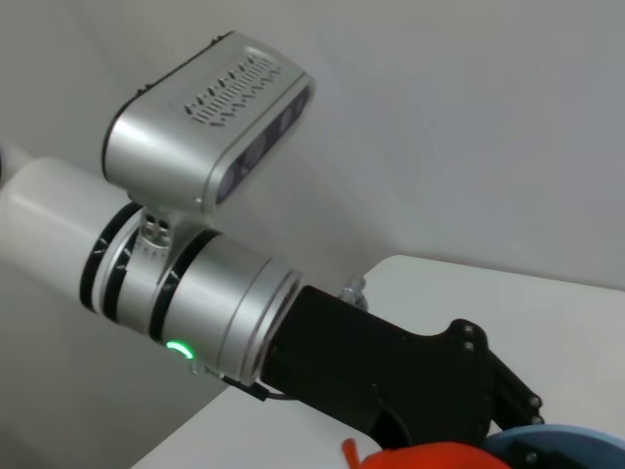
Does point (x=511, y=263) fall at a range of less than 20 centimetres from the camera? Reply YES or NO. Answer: NO
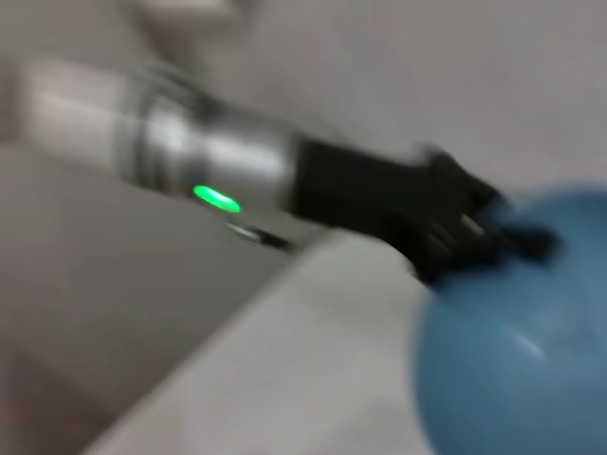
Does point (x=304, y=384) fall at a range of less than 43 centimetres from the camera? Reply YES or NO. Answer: NO
